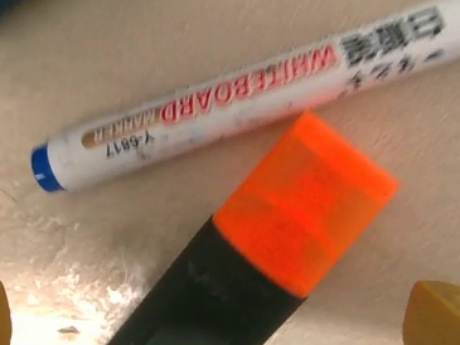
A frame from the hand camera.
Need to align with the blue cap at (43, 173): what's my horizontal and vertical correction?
Approximately 3.9 cm to the left and 1.1 cm up.
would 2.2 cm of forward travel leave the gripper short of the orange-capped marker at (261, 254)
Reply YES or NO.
NO
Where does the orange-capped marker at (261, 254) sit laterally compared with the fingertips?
Close to 1.1 cm to the right.
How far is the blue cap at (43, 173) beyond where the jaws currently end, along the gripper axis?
3.0 cm from the fingertips.
